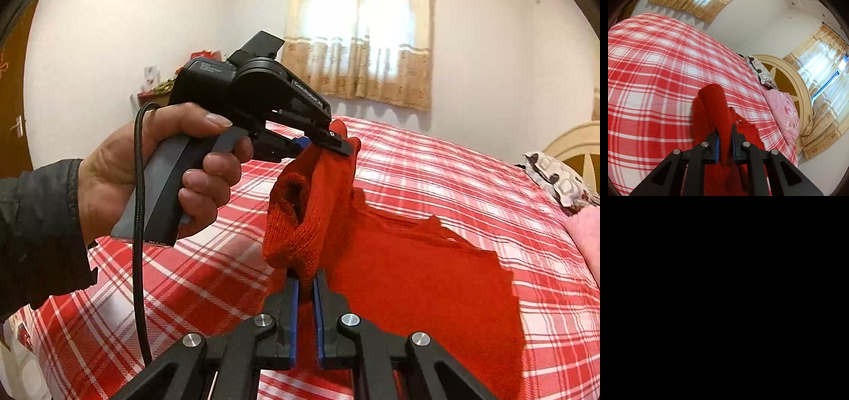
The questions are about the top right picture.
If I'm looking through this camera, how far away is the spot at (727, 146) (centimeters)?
9.9 centimeters
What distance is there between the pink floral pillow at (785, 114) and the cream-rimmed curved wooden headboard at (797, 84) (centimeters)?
58.9 centimeters
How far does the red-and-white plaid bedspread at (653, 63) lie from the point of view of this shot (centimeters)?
19.8 centimeters
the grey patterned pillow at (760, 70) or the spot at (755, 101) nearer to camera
the spot at (755, 101)
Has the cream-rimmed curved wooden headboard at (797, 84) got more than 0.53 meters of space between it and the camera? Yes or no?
yes
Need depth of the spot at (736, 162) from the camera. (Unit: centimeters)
6.7 centimeters
